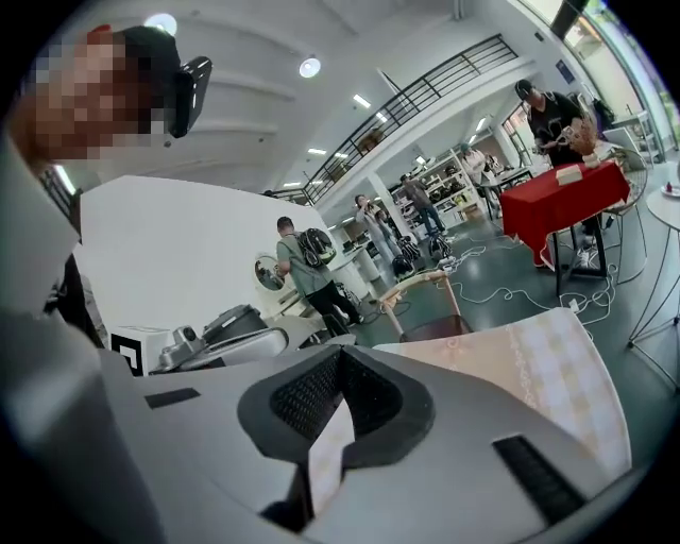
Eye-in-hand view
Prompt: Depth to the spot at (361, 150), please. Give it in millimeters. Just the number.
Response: 4308

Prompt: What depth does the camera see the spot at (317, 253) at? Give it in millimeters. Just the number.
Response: 1589

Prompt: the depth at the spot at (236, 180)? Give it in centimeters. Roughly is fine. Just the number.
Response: 574

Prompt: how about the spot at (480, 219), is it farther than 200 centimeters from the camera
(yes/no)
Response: yes

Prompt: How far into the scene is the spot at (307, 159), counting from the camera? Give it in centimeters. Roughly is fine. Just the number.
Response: 664

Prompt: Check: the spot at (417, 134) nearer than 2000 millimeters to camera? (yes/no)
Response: no

